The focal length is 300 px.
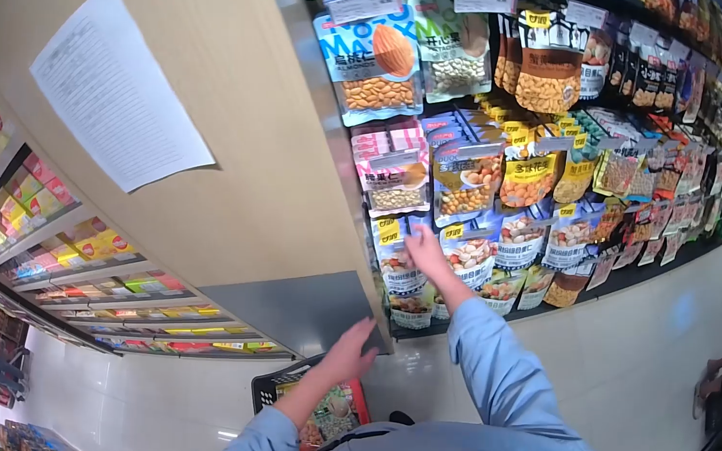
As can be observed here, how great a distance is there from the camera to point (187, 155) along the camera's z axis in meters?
0.351

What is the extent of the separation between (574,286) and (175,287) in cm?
165.7

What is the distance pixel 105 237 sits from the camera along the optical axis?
0.601m

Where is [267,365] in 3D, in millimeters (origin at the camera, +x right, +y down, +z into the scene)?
(-499, 760, 1428)

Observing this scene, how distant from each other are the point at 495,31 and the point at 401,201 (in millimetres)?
489

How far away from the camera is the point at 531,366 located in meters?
0.362

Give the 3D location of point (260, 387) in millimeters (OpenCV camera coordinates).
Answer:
(-392, 650, 1013)

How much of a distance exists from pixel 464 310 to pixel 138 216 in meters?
0.618

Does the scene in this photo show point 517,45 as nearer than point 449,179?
Yes

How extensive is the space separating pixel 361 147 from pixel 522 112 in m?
0.426

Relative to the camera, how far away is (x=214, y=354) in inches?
55.32

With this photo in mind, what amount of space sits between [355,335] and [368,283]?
0.159 m

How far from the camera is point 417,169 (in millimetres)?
684

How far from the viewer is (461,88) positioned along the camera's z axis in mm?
589

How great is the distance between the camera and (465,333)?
0.454 metres

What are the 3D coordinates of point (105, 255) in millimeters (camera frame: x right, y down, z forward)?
(-762, 82, 643)

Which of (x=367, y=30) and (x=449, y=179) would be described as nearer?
(x=367, y=30)

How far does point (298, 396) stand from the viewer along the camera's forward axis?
434 millimetres

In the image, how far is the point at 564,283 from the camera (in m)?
1.142

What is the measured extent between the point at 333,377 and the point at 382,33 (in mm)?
615
